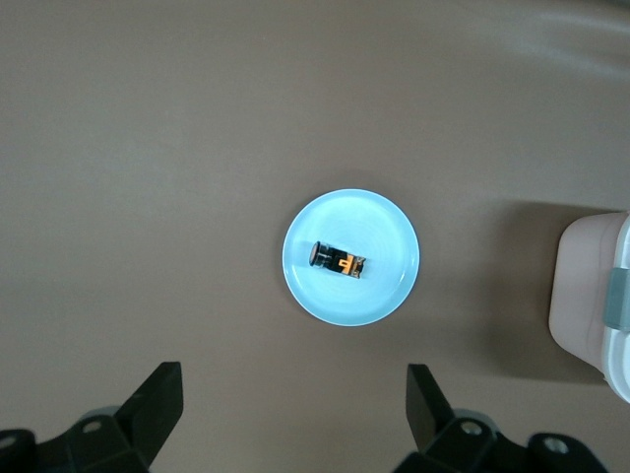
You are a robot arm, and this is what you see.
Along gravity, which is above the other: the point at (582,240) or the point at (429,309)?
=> the point at (582,240)
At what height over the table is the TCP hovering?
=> about 367 millimeters
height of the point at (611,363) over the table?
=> about 144 millimeters
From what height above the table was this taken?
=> about 528 millimeters
